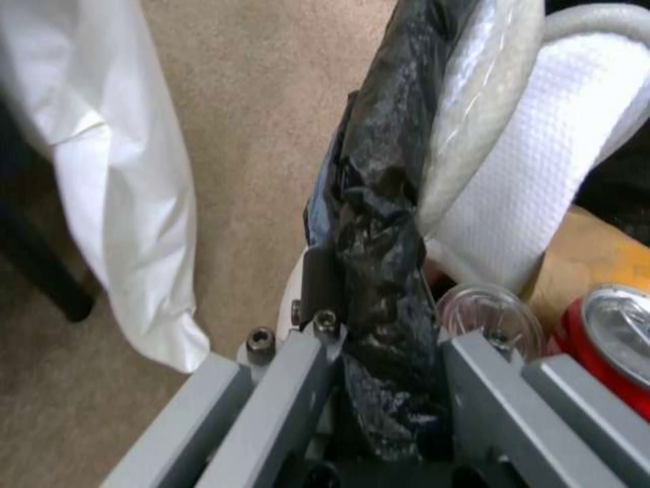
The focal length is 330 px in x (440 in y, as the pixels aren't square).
In this image, the depth of the black bag liner at pixel column 386, row 224 is roughly four inches.
The black bag liner at pixel column 386, row 224 and the surface at column 488, row 227 are five inches apart.
Looking through the camera, the surface at column 254, row 59 is about twenty-two inches away.
Seen from the camera, of the surface at column 107, row 331 and the surface at column 488, row 227 the further one is the surface at column 107, row 331.
In this image, the depth of the surface at column 196, row 40 is roughly twenty-one inches.
